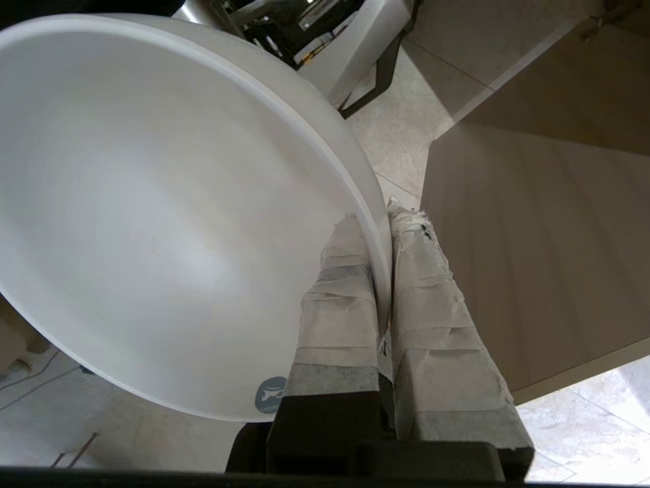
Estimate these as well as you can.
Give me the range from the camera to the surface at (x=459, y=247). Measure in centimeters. Its depth is about 56.9 centimeters.
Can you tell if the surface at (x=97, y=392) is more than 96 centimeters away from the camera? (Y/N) Y
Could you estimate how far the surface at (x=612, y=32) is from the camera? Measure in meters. Roughly 0.698 meters.
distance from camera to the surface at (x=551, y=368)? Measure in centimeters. Estimated at 30.4 centimeters.
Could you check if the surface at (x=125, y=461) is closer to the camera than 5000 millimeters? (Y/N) Y
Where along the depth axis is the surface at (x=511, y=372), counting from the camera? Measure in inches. The camera is 13.0 inches from the surface at (x=511, y=372).
